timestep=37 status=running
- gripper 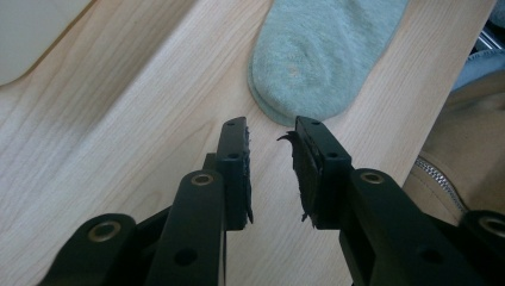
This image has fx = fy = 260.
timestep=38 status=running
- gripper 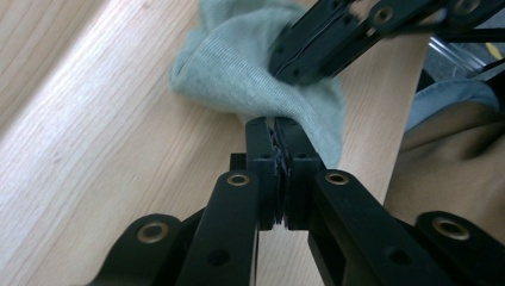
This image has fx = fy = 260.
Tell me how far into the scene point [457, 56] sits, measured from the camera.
104.7 cm.

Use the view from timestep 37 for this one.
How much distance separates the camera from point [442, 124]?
21.1 cm.

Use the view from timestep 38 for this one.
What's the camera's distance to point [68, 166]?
10.6 cm.

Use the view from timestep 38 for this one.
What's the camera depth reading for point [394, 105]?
15.8 cm.

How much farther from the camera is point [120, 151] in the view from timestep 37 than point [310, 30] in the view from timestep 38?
3.7 cm.

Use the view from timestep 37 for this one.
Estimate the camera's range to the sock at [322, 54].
15.6 cm.

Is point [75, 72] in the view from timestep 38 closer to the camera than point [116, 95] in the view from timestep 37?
Yes.

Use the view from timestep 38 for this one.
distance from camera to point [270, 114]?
9.3 cm.

